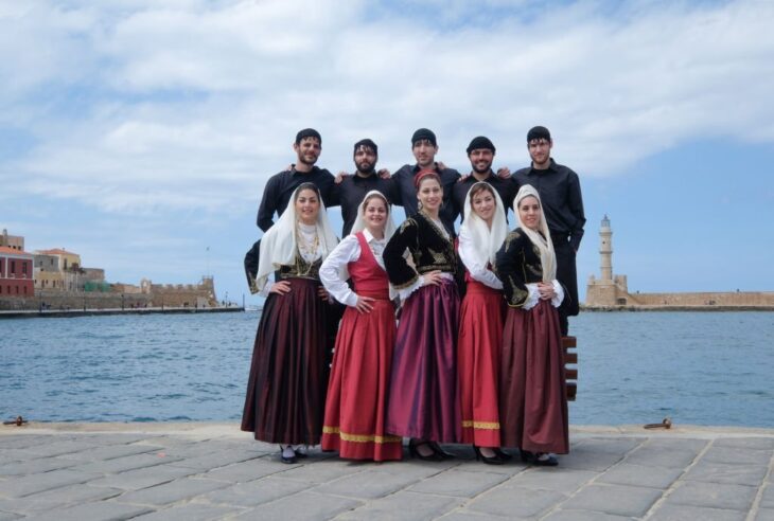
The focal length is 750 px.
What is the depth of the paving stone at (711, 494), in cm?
328.9
